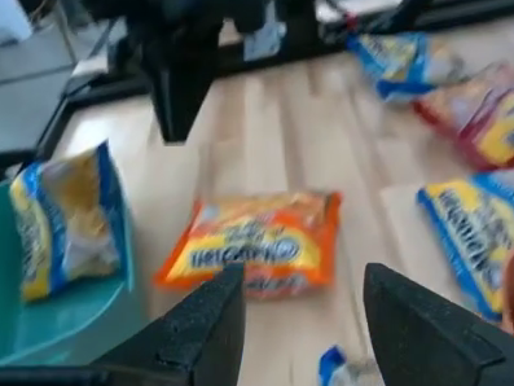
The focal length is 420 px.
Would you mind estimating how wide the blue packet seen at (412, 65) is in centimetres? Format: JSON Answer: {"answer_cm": 11.1}
